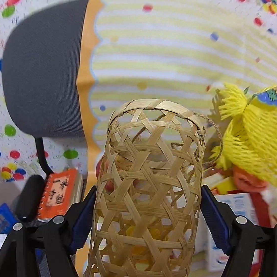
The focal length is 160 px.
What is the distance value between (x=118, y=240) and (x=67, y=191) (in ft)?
0.660

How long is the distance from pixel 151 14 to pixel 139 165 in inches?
9.29

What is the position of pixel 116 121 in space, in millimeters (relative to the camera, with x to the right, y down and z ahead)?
(-16, -12, 107)

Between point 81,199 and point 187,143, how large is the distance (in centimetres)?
24.4

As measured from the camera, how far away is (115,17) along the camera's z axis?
0.626 feet

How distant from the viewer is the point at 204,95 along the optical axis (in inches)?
9.40

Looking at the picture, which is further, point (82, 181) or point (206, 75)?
point (82, 181)

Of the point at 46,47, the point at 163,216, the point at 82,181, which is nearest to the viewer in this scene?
the point at 163,216

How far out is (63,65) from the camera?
0.213 metres

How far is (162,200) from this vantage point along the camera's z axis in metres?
0.079

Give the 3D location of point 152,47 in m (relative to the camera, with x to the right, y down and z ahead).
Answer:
(0.018, -0.138, 0.206)

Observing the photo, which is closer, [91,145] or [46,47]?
[46,47]

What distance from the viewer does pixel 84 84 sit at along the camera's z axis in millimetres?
220

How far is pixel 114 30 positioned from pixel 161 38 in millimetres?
74

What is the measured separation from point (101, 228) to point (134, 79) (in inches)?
7.90

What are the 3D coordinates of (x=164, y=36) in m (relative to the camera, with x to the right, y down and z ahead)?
(0.037, -0.158, 0.199)

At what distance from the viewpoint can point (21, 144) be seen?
0.408 meters

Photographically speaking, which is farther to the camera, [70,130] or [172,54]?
[70,130]

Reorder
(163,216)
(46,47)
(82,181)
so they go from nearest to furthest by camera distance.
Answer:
(163,216)
(46,47)
(82,181)

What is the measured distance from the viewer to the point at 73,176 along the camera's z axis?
264 mm

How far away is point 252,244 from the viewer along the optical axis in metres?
0.045

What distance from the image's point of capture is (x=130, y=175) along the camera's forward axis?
8.6 centimetres

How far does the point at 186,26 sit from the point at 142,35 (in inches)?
2.87
